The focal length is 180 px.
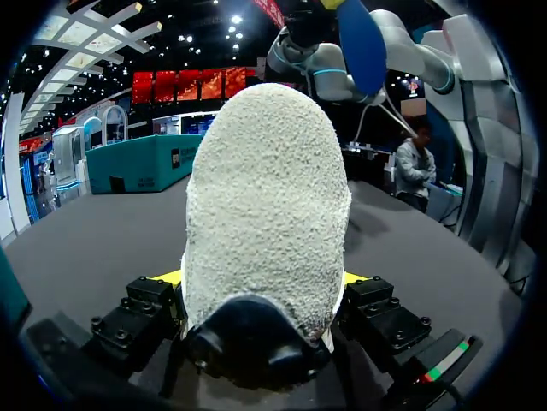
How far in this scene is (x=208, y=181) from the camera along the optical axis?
62 millimetres

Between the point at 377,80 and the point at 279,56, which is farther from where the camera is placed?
the point at 279,56

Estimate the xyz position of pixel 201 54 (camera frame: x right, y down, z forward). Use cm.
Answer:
(-204.7, -473.0, 397.8)

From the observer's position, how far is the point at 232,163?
0.061 metres

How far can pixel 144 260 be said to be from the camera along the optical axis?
0.521ft

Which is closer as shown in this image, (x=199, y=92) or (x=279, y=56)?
(x=279, y=56)

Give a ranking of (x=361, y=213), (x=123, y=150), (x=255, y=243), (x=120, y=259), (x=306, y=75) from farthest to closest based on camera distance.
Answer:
(x=306, y=75) → (x=123, y=150) → (x=361, y=213) → (x=120, y=259) → (x=255, y=243)

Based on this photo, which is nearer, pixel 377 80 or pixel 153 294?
pixel 153 294

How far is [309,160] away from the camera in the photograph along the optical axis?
62 millimetres

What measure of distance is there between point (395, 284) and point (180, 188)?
0.468 m

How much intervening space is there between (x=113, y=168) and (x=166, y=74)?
600.2 cm

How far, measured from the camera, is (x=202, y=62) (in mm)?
4119

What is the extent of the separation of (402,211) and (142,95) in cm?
657.4

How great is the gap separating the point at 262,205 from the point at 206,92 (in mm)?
5939

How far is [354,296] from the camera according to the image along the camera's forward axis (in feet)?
0.221

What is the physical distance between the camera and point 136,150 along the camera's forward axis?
348 millimetres

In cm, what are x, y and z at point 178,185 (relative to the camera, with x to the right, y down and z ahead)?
(-24.2, -5.2, 45.8)

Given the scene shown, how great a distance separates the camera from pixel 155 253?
0.573 feet

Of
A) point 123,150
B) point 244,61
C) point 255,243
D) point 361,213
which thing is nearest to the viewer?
point 255,243

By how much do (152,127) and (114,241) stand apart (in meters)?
5.871

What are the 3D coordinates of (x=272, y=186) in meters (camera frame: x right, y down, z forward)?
(0.002, -0.006, 0.060)

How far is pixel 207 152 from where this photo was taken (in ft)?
0.206

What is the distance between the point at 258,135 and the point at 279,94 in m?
0.020
